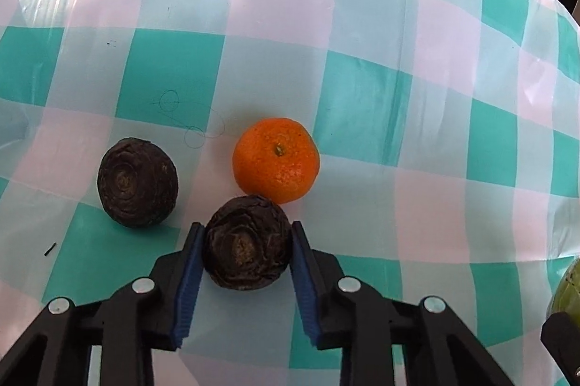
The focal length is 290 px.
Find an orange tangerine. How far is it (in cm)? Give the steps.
Location: (276, 159)
Edge pixels: (235, 144), (317, 173)
Apparent size = sqrt((317 - 235)^2 + (173 - 144)^2) = 87 px
Real size: about 4.0 cm
Depth = focal length * real size / apparent size = 290 * 4.0 / 87 = 13.3 cm
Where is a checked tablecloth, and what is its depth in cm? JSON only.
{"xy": [174, 73], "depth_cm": 15.6}
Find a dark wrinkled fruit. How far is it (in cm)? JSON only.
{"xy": [248, 242], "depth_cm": 10.8}
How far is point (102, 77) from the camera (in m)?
0.16
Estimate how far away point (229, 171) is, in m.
0.15
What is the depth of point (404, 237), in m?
0.14
